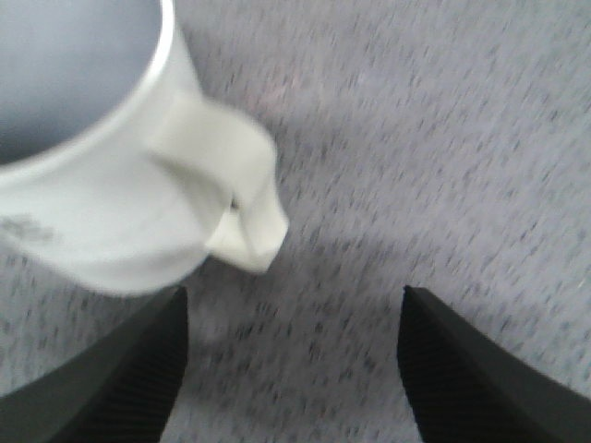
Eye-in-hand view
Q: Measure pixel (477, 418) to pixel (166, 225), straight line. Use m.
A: 0.104 m.
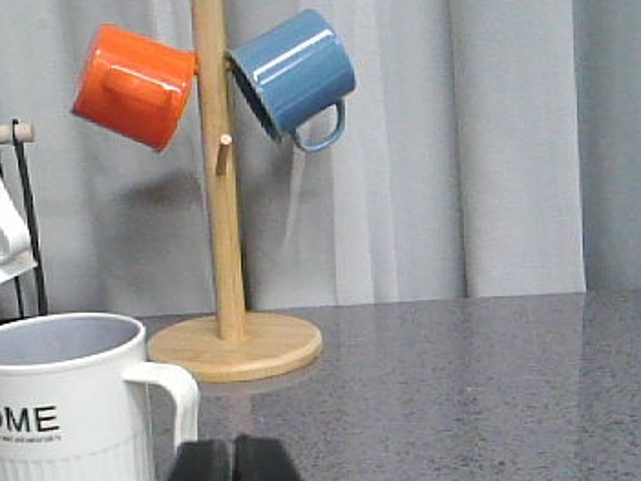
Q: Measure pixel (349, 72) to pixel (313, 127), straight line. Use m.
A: 0.078 m.
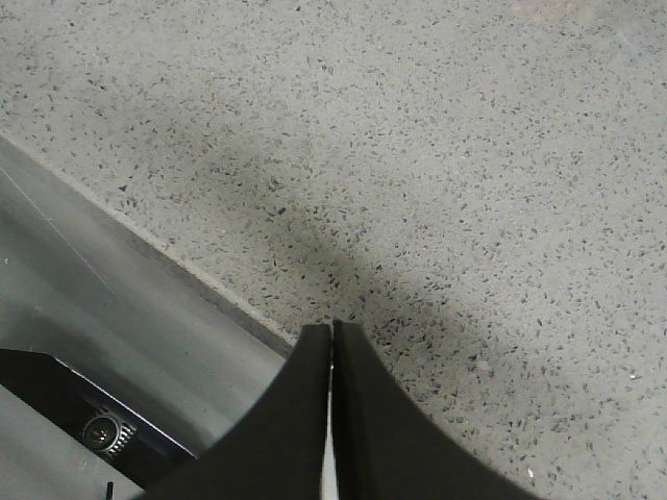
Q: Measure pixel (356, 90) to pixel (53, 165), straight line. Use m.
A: 0.139 m.
